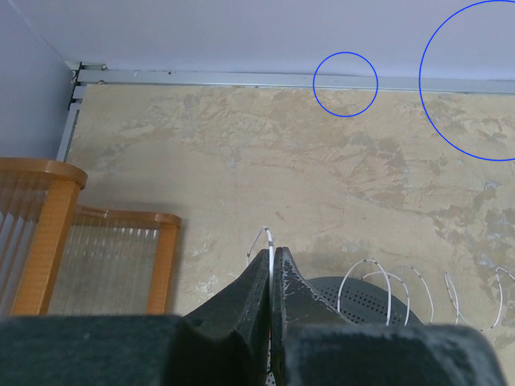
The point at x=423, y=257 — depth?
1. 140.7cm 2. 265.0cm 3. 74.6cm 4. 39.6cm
4.
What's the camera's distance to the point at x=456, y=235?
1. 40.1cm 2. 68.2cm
1.
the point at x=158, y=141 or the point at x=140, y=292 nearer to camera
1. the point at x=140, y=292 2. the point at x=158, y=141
1.
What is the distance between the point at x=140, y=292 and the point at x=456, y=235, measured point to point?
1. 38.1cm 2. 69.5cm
1.
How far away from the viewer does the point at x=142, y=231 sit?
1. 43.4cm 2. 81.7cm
1.
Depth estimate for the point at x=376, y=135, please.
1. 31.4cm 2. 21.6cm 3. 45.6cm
3.
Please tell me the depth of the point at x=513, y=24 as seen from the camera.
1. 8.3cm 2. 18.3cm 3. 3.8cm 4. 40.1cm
4.
